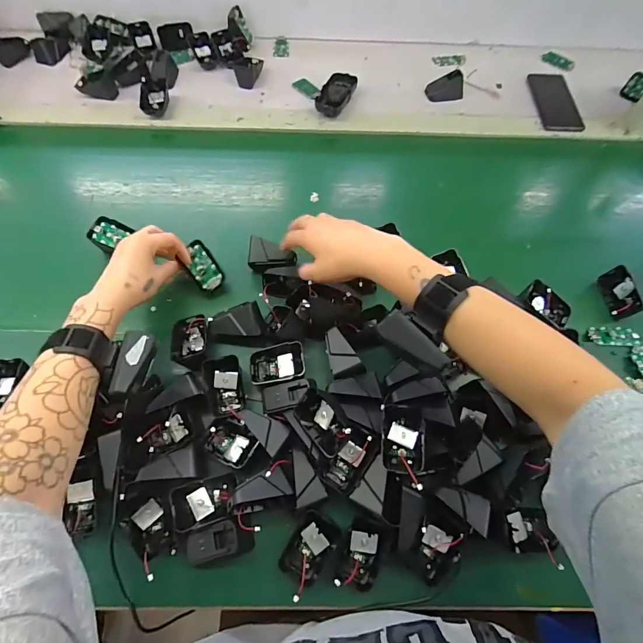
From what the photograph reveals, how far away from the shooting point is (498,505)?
0.39 m

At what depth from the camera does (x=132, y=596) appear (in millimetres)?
376

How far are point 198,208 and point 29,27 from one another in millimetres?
632

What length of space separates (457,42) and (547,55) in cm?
19.0

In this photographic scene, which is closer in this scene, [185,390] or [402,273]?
[402,273]

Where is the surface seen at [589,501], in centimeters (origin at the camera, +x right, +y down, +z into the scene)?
(17.3, 11.6, 24.0)

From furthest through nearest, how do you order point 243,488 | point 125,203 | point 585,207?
point 585,207 → point 125,203 → point 243,488

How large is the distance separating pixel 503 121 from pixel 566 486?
25.69 inches

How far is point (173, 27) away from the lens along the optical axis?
0.76 m

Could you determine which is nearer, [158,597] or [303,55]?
[158,597]

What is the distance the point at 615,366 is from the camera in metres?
0.49

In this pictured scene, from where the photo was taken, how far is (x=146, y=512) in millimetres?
398

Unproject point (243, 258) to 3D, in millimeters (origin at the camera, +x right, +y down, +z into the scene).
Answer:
(-117, -95, 555)

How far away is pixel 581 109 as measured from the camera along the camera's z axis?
717mm

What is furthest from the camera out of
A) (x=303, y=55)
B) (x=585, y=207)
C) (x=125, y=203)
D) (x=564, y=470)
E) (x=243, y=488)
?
(x=303, y=55)

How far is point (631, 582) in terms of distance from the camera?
8.07 inches

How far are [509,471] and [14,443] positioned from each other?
1.458ft

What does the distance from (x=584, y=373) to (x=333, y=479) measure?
26.7 cm

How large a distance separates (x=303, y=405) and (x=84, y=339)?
0.753 ft

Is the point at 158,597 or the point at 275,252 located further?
the point at 275,252

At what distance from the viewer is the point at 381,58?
2.541 feet

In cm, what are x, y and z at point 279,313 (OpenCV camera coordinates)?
(-5.7, -1.2, 50.7)

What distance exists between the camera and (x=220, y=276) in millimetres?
517
